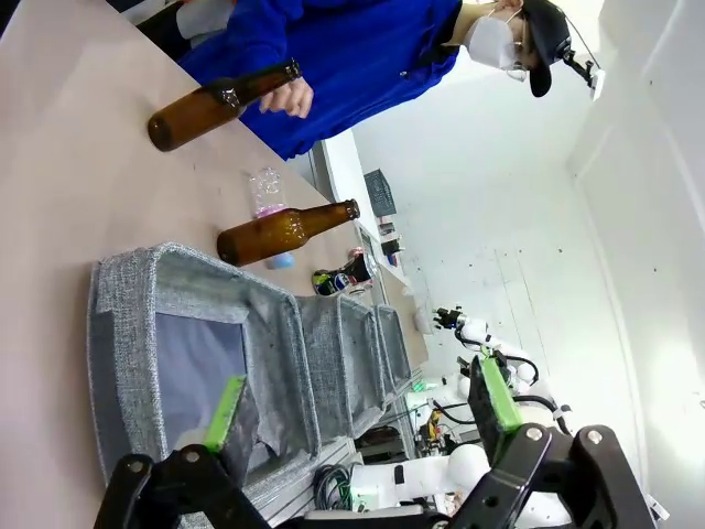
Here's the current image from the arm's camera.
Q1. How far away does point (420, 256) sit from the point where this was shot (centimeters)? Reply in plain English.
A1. Relative to the camera, point (420, 256) sits at a depth of 364.0 cm.

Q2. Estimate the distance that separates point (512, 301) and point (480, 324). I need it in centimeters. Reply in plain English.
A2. Between point (512, 301) and point (480, 324), the distance is 146.0 cm.

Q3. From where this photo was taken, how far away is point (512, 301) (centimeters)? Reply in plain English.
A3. From where the picture was taken, point (512, 301) is about 330.0 cm away.

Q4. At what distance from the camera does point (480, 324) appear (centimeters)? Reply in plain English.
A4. From where the picture was taken, point (480, 324) is about 203.3 cm away.

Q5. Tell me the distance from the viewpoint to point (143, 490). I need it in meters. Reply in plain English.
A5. Seen from the camera, point (143, 490) lies at a depth of 0.077 m.

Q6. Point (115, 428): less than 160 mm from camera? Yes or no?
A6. no

